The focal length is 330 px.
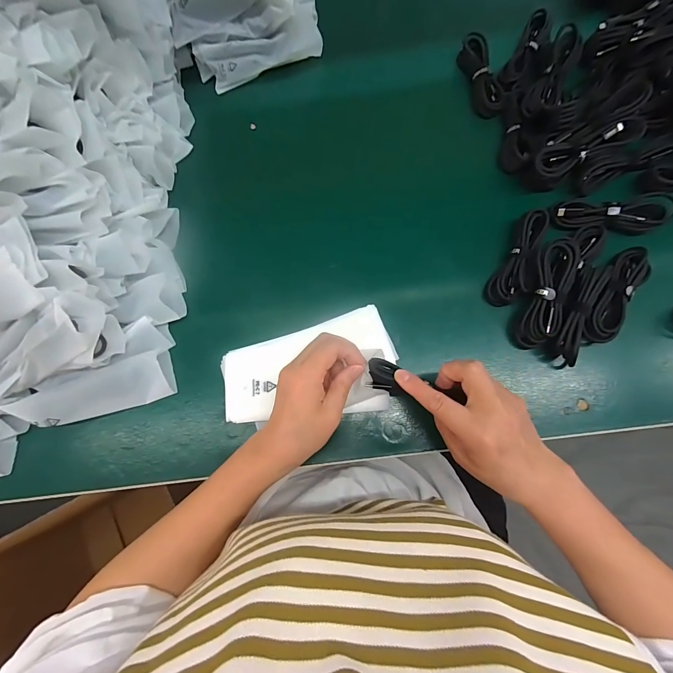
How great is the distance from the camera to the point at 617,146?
35.6 centimetres

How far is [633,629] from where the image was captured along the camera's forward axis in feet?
0.850

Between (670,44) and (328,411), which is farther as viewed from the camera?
(670,44)

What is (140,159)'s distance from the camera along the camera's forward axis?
388mm

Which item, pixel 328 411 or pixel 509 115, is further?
pixel 509 115

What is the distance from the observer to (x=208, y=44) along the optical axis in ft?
1.429

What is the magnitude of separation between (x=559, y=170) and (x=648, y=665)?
1.359ft

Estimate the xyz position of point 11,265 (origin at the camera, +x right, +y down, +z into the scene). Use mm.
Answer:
(-291, -64, 297)

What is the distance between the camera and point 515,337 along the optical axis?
14.04 inches

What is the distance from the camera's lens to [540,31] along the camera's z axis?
428 mm

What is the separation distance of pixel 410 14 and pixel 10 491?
2.662ft

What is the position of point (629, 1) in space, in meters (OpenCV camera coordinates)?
(0.371, -0.424, 0.420)

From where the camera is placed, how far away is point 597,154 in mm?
358

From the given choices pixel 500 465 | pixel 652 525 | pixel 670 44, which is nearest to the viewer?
pixel 500 465

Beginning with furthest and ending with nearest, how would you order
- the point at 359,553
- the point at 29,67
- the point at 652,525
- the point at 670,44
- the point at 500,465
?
1. the point at 652,525
2. the point at 670,44
3. the point at 29,67
4. the point at 500,465
5. the point at 359,553

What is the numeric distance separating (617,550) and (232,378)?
0.374m

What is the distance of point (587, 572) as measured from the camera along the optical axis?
10.89 inches

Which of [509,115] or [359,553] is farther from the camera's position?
[509,115]

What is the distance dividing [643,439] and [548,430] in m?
1.138

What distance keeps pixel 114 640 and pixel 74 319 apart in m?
0.277

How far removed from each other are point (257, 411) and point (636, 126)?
51.0 centimetres

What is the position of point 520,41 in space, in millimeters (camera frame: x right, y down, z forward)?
(242, -388, 435)

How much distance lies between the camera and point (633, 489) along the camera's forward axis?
3.703 feet
